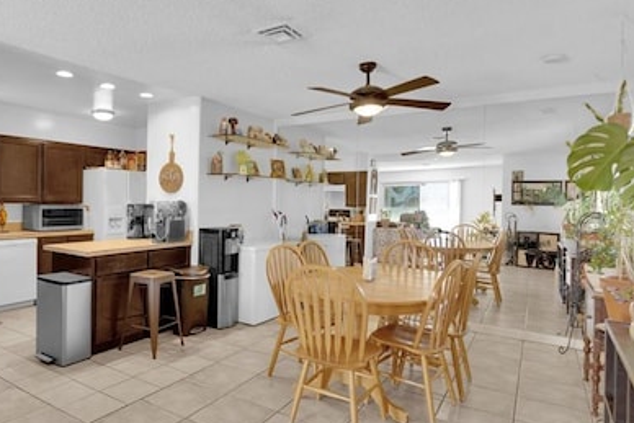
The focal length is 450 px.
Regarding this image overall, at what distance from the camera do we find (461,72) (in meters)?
3.85

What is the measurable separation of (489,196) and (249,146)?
8.52 m

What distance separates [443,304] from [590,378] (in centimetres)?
149

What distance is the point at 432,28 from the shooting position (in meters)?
2.87

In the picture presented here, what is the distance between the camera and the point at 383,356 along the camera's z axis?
3.03m

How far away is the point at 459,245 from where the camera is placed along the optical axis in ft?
19.4

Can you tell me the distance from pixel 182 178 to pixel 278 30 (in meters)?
2.22

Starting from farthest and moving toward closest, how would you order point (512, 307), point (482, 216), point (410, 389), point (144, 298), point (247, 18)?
point (482, 216) → point (512, 307) → point (144, 298) → point (410, 389) → point (247, 18)

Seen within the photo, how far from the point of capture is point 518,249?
31.6 feet

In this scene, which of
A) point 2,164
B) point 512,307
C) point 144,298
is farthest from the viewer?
point 512,307

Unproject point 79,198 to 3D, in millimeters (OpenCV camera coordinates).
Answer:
(-3127, -172, 5463)

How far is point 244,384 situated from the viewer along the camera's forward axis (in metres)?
3.08

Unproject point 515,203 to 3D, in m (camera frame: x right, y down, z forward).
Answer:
(3.85, -0.17, 9.93)

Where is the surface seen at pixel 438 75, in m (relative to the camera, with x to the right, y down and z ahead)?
(0.95, -1.11, 3.90)

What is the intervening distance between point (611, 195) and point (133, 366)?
4.03m

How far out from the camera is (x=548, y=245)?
951 centimetres

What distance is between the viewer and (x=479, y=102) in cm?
469

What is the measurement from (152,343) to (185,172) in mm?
1775

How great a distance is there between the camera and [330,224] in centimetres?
646

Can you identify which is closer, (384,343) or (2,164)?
(384,343)

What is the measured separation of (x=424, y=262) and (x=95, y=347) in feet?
9.87

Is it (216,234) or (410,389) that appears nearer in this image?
(410,389)
